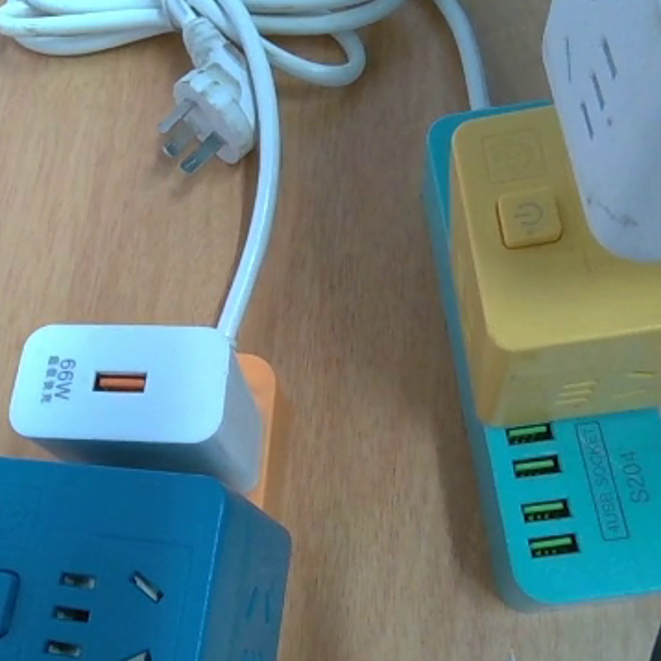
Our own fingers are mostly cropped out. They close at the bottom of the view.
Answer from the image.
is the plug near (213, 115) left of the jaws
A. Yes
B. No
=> A
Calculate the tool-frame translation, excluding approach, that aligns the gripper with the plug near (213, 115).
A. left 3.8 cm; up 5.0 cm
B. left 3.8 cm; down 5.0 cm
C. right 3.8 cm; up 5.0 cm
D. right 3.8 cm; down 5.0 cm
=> A
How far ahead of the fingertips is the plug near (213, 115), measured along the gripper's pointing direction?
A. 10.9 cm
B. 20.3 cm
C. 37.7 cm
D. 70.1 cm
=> B
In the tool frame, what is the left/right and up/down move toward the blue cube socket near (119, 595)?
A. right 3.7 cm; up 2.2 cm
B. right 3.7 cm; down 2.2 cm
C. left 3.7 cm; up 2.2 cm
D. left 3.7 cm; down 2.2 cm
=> D
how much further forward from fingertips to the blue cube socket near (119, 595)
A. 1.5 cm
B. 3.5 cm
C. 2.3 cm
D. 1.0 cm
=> B
